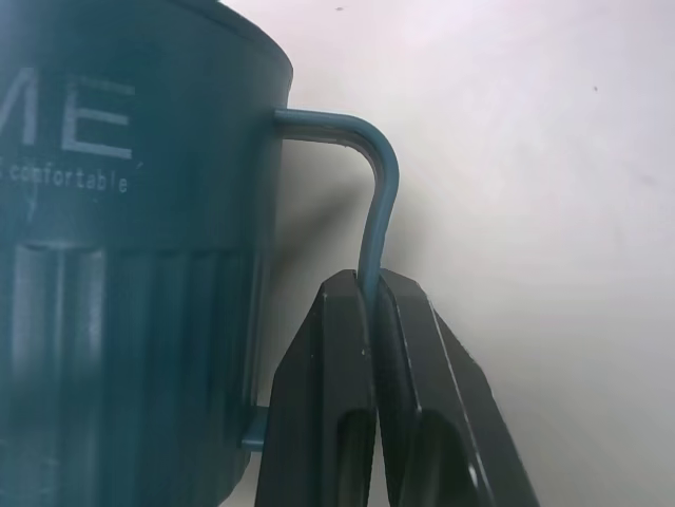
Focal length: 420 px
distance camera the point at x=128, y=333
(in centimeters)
6.8 centimeters
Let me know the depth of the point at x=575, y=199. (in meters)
0.110 meters
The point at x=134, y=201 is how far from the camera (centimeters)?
6.7 centimeters
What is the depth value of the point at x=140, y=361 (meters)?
0.069 meters
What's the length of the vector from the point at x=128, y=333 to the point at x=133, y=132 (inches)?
1.3 inches
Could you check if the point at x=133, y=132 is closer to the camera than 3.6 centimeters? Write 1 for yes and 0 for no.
0
